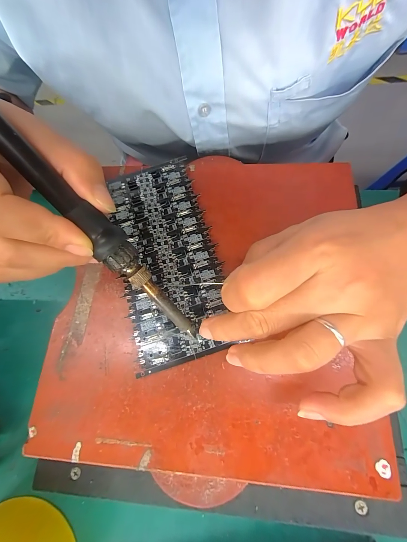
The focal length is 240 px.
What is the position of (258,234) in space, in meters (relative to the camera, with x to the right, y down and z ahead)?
(0.043, -0.028, 0.187)

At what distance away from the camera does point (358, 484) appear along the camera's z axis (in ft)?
0.442

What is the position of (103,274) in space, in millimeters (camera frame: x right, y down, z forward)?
(-80, 3, 190)

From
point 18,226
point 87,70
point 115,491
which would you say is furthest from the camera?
point 87,70

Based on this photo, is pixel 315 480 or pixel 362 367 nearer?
pixel 362 367

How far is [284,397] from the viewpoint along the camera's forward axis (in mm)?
152

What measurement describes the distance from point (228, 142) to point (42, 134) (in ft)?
0.528

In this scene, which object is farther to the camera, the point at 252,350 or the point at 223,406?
the point at 223,406

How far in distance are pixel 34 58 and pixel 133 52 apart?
8.0cm

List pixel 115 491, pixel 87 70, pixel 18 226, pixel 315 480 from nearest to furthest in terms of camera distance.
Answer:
pixel 18 226, pixel 315 480, pixel 115 491, pixel 87 70

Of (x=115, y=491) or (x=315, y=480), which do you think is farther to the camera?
(x=115, y=491)

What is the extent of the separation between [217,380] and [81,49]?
254 millimetres

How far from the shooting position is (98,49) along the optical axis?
6.76 inches

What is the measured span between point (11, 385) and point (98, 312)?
0.112m

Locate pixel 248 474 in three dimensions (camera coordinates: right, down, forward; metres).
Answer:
(0.027, 0.121, 0.142)

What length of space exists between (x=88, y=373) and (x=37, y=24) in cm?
24.4

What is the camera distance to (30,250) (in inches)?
4.68

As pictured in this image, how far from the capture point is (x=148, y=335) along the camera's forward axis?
168 mm

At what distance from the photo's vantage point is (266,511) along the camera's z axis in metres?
0.151

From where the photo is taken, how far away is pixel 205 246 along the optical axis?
0.186 m

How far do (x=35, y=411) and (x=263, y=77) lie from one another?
0.292 meters

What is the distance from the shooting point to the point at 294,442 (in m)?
0.144

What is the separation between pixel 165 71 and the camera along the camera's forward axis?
7.21 inches
